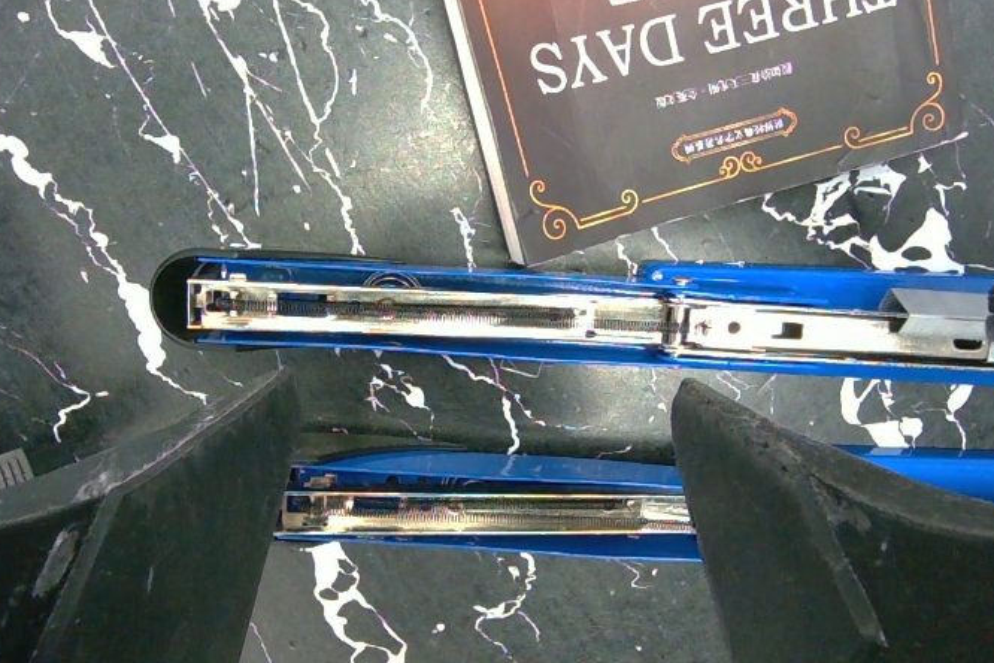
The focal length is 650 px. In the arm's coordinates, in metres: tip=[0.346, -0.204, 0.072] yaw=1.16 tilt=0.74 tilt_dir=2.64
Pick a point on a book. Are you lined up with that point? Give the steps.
Book: pixel (694, 76)
Spot straight below the gripper: (472, 356)
Gap right in the picture ≈ 0.064 m
Gap up in the picture ≈ 0.079 m
Picture right, in the arm's axes = (cos(yaw), sin(yaw)) = (cos(1.16), sin(1.16)) = (0.399, 0.917)
Picture up, in the arm's axes = (-sin(yaw), cos(yaw)) = (-0.917, 0.399)
Move = gap right * picture right + gap up * picture up = 0.064 * (0.399, 0.917) + 0.079 * (-0.917, 0.399) = (-0.047, 0.090) m
Goal = tip + move = (0.346, -0.204) + (-0.047, 0.090) = (0.299, -0.114) m
Length of the move = sqrt((-0.047)^2 + 0.090^2) = 0.102 m
Lined up (within 0.02 m)? 0.102 >= 0.02, so no
